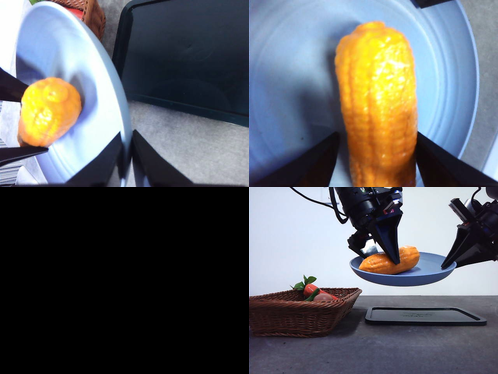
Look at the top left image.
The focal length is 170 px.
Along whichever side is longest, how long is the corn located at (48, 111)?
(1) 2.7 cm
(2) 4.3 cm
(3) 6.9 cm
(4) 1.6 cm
3
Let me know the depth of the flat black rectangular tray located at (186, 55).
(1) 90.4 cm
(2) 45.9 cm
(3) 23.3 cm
3
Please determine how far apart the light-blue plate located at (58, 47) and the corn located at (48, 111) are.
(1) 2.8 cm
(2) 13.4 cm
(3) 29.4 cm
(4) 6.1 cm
4
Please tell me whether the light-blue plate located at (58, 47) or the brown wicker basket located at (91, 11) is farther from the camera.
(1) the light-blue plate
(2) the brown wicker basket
2
